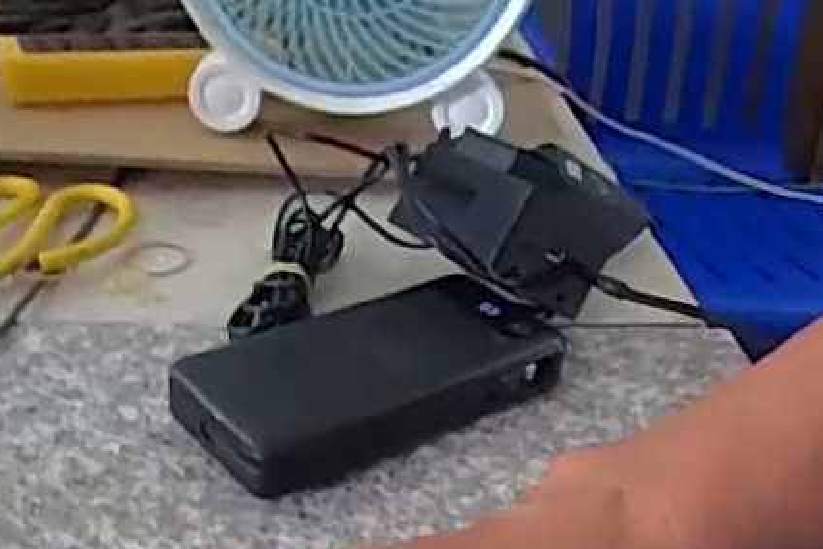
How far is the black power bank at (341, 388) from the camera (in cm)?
44.6
